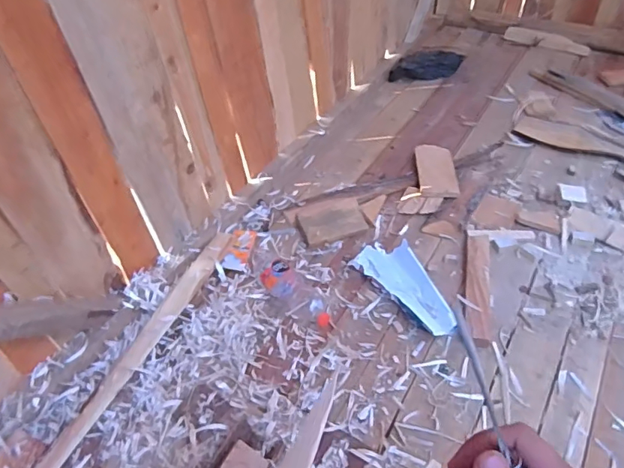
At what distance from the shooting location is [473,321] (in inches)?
37.48

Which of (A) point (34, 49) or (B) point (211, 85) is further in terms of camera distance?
(B) point (211, 85)

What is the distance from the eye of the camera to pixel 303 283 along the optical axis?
3.422ft

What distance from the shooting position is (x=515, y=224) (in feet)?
3.812

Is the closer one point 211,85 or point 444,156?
point 211,85

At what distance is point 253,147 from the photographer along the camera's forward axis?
4.054 ft

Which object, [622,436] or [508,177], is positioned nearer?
[622,436]

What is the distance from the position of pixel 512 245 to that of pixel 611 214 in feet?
0.918

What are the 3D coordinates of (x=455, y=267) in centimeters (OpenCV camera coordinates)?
(31.2, 7.2, 107.5)

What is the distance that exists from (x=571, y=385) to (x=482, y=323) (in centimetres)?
18.1

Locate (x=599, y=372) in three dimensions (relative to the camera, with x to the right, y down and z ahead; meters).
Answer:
(0.524, 0.252, 0.897)

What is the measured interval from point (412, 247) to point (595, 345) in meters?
0.407

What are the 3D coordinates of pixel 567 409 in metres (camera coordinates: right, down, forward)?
(0.438, 0.302, 0.845)

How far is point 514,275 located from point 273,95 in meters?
0.711

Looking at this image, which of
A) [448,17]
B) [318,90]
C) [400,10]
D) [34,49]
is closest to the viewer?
[34,49]

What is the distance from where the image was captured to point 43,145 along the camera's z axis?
2.495 feet

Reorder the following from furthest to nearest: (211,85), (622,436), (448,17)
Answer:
(448,17) > (211,85) > (622,436)

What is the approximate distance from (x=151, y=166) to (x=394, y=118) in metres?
0.812

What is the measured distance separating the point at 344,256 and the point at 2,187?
663mm

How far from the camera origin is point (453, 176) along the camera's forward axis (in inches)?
48.74

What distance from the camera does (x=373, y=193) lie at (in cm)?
123.9

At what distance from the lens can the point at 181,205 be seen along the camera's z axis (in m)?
1.084

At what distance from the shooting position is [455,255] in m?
1.098
